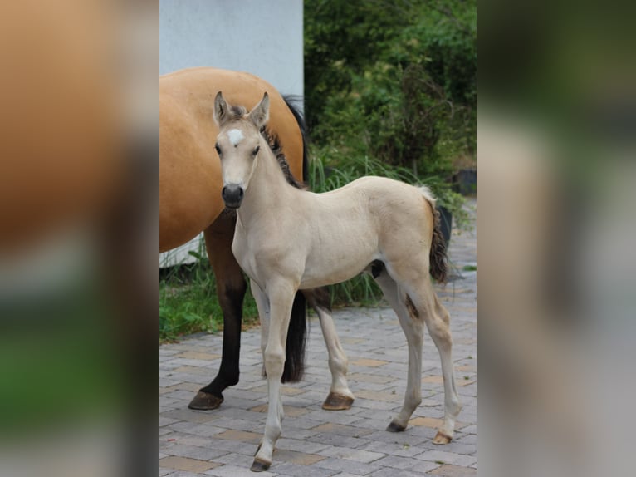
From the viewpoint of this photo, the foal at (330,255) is 478.2 cm away.
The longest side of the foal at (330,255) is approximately 140.8 cm.
